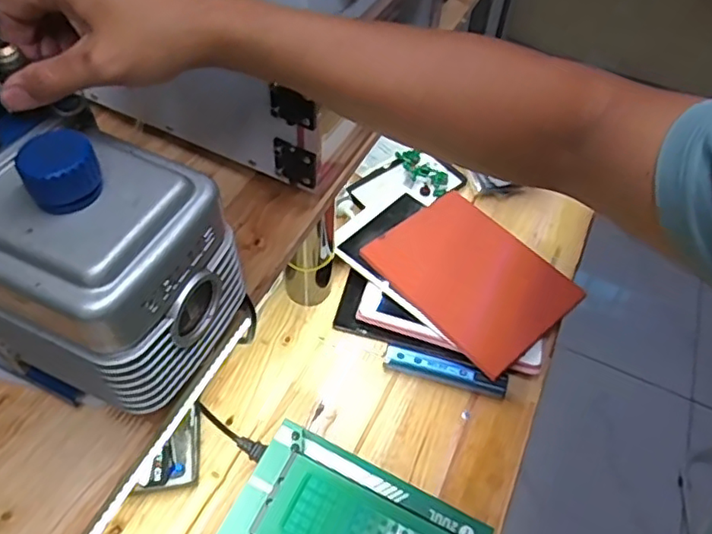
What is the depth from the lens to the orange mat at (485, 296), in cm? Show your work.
Edges: (410, 217), (541, 339)
True size across the line of sight ~ 24.6 cm
Apparent size = sqrt((541 - 410)**2 + (339 - 217)**2) = 179 px
Focal length ~ 600 px
Depth = focal length * true size / apparent size = 600 * 24.6 / 179 = 82.5 cm
